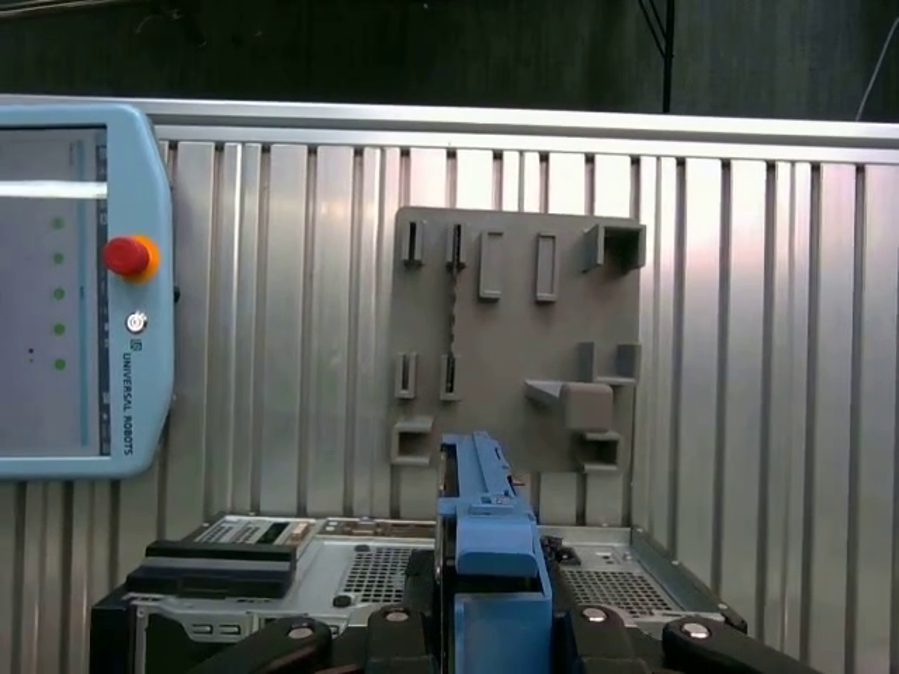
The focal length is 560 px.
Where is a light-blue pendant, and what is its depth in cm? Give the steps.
Location: (70, 280)
Edges: (87, 104), (87, 478)
Apparent size = 478 - 104 = 374 px
Actual size ≈ 29.0 cm
Depth = focal length × actual size / apparent size = 560 × 29.0 / 374 = 43.4 cm
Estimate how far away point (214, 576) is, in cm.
31.9
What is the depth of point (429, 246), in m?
0.462
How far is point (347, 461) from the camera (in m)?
0.468
